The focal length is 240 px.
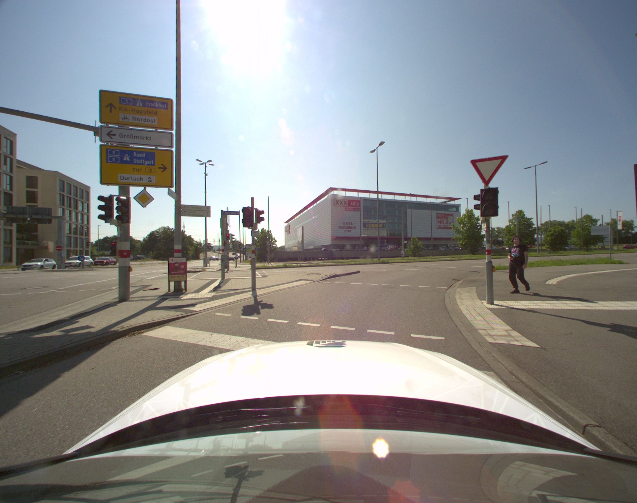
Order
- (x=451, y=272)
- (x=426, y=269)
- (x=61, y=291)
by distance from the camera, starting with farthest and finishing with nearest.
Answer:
(x=426, y=269), (x=451, y=272), (x=61, y=291)

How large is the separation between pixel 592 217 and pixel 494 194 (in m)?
89.5

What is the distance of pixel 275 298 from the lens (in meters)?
7.47

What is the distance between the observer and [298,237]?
45215 millimetres

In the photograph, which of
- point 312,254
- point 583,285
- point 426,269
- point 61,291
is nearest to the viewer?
point 583,285

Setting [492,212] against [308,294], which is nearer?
[492,212]

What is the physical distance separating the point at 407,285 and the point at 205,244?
98.0ft

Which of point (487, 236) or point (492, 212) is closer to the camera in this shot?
point (492, 212)

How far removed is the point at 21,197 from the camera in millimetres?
57037

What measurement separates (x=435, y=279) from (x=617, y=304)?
20.3 ft

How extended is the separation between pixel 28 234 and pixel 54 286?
72181 millimetres

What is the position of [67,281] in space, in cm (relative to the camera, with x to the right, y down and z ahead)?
(-1390, 169, 1296)

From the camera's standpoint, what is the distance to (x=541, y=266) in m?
14.9

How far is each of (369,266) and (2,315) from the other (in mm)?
18647

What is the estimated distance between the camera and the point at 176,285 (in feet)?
33.9

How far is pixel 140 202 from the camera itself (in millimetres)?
7343

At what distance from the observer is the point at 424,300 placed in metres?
7.08

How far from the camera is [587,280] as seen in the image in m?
8.69

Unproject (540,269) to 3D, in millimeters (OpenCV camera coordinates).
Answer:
(11591, 1034, 12696)

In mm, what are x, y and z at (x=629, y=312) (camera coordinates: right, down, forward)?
(6196, 1241, 4823)

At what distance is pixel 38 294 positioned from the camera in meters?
8.81

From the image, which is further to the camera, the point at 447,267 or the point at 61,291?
the point at 447,267

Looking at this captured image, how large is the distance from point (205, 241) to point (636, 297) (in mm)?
35676
